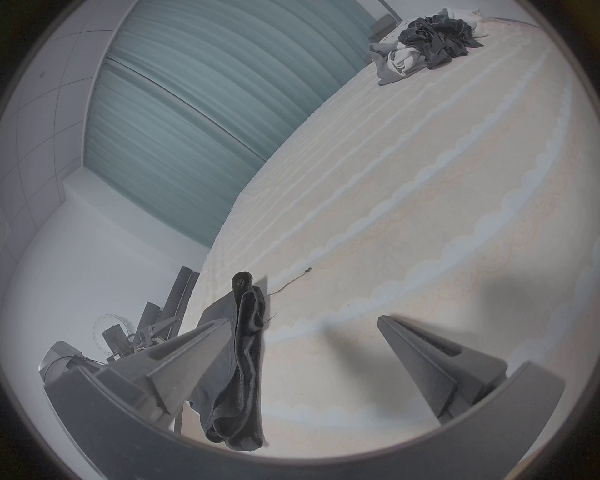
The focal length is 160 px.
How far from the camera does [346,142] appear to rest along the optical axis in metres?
0.285

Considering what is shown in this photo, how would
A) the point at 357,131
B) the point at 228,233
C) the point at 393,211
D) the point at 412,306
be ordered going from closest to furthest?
the point at 412,306 → the point at 393,211 → the point at 357,131 → the point at 228,233

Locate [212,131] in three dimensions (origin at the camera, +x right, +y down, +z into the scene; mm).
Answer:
(-845, -1049, 1259)

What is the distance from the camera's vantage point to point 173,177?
1530mm

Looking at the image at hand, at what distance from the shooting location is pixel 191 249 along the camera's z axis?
210.8 centimetres

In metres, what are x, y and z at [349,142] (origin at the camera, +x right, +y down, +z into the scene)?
(0.096, -0.189, 0.276)

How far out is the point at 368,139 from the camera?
0.228 m

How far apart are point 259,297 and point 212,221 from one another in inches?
84.73

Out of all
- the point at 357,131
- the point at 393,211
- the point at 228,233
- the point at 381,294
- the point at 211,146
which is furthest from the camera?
the point at 211,146

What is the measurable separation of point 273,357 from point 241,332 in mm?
52

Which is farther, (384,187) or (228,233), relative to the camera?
(228,233)

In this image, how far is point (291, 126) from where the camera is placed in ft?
4.241

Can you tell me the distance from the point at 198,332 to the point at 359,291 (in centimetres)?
11.3

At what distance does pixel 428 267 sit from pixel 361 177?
144 millimetres

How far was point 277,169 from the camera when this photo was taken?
2.104 ft

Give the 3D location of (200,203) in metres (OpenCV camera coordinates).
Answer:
(-1.247, -0.464, 1.807)

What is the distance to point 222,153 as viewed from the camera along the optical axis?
142.9 cm

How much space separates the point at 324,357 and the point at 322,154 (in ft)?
1.230

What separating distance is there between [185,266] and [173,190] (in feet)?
3.339

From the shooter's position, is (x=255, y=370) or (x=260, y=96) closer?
(x=255, y=370)

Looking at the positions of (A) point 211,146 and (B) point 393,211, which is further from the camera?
(A) point 211,146

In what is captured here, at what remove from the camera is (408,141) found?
0.157 meters

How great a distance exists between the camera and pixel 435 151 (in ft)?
0.399
